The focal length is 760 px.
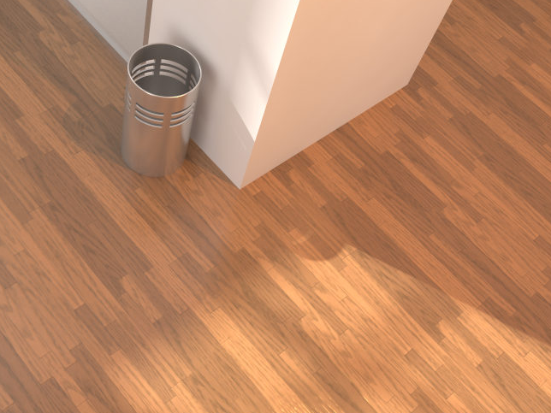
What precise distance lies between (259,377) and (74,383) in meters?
0.59

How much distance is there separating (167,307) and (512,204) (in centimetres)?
149

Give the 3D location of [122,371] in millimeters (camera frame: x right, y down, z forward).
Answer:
(-484, 523, 2384)

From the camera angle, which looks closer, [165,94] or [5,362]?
[5,362]

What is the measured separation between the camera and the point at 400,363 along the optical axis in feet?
8.58

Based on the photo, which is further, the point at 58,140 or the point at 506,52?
the point at 506,52

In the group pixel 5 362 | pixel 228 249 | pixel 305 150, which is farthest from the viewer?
pixel 305 150

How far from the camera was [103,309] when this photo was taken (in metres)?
2.48

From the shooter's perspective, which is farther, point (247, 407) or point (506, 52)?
point (506, 52)

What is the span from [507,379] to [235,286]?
1.00 m

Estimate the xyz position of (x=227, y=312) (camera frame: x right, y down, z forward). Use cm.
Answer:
(-16, 36, 258)

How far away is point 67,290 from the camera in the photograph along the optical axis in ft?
8.18

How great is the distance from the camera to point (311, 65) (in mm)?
2488

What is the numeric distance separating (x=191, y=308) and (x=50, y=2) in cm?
152

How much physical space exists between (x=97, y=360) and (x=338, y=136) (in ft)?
4.43

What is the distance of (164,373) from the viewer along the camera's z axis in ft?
7.91

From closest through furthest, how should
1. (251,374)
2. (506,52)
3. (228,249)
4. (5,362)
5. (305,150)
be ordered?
(5,362) → (251,374) → (228,249) → (305,150) → (506,52)

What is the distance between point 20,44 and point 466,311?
2025mm

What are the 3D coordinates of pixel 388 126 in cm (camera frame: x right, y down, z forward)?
(48, -33, 321)

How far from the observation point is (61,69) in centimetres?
300

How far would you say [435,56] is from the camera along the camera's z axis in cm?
352

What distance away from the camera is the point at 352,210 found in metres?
2.93

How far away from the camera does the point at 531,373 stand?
2710mm
